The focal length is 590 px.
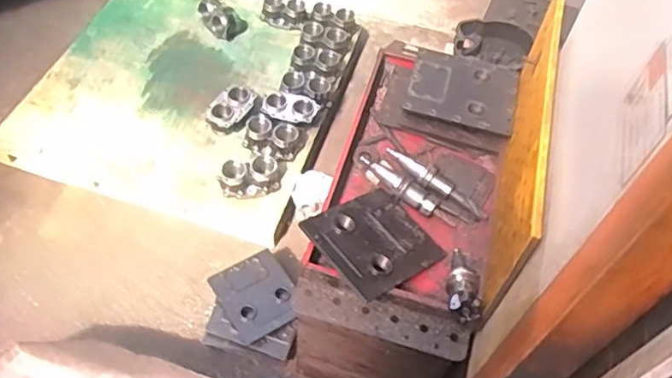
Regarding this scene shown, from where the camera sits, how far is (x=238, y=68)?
7.932 ft

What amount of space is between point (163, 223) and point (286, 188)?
1.468 ft

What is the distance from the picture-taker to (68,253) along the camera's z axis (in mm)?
2018

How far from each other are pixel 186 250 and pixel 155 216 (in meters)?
0.181

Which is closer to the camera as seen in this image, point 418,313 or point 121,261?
point 418,313

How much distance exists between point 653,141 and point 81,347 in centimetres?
148.9

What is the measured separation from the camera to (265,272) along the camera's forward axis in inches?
70.88

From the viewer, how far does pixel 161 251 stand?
1.984m

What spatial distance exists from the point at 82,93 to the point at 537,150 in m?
1.774

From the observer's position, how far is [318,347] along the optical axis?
150.1 centimetres

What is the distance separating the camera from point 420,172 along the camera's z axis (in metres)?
1.315

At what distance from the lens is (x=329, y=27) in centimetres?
240.6

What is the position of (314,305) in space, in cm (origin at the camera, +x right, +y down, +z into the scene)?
(-4.3, 23.2, 118.3)

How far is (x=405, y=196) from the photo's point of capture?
128.5 cm

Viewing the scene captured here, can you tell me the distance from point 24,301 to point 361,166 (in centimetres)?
131.5

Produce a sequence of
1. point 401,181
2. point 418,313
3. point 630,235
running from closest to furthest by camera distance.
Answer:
point 630,235, point 418,313, point 401,181

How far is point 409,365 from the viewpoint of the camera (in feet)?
4.738

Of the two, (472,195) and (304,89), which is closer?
(472,195)

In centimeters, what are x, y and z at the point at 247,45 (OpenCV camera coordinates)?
(-37.1, -60.2, 245.2)

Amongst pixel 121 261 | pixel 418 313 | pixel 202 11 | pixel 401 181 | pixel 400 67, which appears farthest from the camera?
pixel 202 11

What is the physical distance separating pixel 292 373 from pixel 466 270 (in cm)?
81.9

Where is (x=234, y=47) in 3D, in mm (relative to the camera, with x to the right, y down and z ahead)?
(-427, -593, 2443)

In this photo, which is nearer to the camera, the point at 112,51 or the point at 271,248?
the point at 271,248
